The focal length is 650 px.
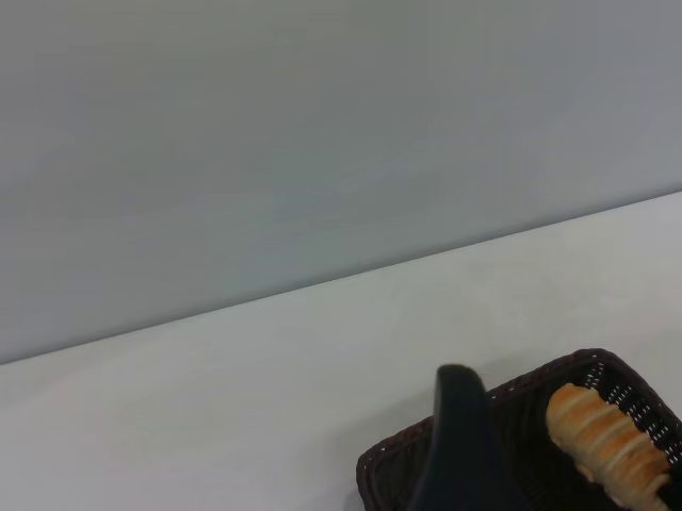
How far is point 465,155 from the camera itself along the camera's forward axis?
0.80m

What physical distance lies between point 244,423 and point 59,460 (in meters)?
0.19

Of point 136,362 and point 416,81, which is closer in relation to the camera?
point 416,81

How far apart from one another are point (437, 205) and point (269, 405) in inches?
13.16

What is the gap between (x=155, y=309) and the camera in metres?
0.81

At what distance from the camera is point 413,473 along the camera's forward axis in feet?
2.08

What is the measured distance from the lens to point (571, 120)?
2.676 ft

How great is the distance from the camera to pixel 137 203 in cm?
67.5

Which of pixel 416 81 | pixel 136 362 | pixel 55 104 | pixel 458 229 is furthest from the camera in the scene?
pixel 458 229

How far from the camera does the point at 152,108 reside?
59.7 centimetres

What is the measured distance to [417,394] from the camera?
0.75 metres

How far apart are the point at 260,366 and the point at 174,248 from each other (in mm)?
170

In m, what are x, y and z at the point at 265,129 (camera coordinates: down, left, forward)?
(-0.136, 0.083, 0.660)

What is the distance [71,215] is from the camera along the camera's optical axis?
658 mm

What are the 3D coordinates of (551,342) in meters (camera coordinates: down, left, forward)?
(0.097, -0.248, 0.802)

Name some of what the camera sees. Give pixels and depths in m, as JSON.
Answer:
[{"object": "bread", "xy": [609, 441], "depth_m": 0.606}]

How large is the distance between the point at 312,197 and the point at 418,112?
0.15 metres

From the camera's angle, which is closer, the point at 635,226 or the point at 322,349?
the point at 322,349
